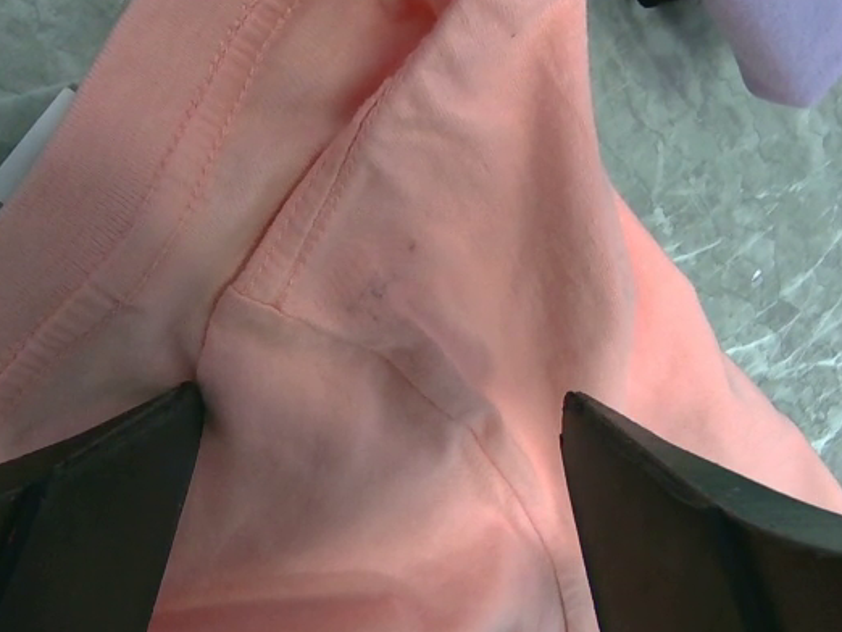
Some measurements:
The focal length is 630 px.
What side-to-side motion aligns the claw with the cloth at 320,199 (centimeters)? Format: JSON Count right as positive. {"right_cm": -1.3}
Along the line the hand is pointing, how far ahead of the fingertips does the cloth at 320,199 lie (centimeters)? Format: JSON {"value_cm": 3.1}
